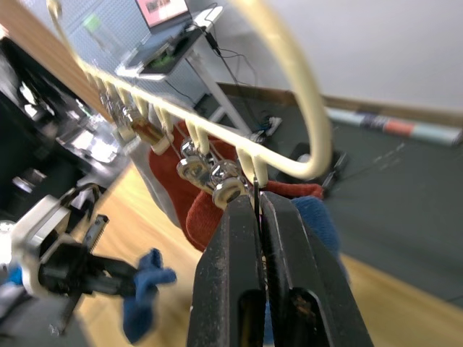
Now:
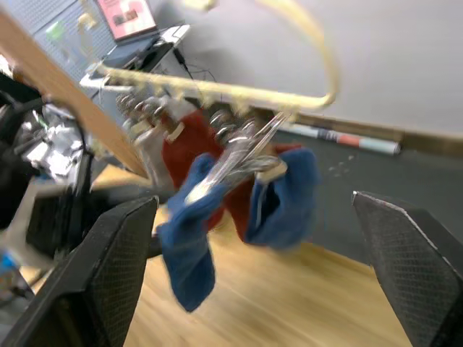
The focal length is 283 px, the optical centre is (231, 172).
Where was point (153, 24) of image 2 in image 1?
[185, 8]
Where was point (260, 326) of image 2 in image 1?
out of view
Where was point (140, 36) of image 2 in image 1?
[173, 21]
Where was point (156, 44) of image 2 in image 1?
[188, 29]
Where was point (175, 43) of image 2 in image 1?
[207, 27]
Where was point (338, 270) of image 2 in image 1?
[388, 298]
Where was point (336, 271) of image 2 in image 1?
[385, 299]
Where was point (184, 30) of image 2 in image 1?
[216, 13]
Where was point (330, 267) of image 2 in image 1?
[376, 293]
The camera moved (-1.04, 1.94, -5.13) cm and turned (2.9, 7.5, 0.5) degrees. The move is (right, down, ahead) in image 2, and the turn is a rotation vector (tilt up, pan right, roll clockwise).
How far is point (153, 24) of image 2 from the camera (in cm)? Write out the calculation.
In image 1: (185, 8)
Lens distortion: small
Without the rotation = (185, 8) rotated by (-2.9, -7.5, -0.5) degrees = (146, 23)
Shift in x = 146 − 153 = -7 px, too small to triangulate
Estimated depth ≈ 121.5 cm
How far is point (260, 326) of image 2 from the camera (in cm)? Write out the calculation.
In image 1: out of view, so can't triangulate
Estimated depth ≈ 33.4 cm
